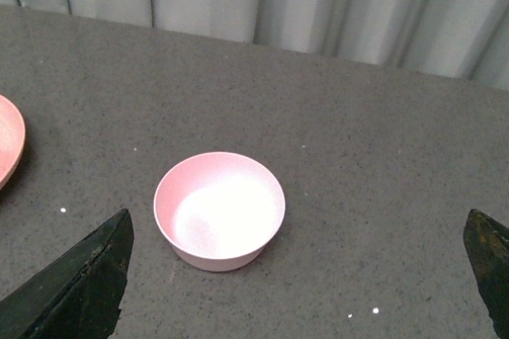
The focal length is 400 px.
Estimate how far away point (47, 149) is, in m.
0.445
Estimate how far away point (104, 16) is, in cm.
66.0
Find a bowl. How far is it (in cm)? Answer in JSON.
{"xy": [219, 200], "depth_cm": 41.4}
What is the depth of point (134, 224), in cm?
38.7
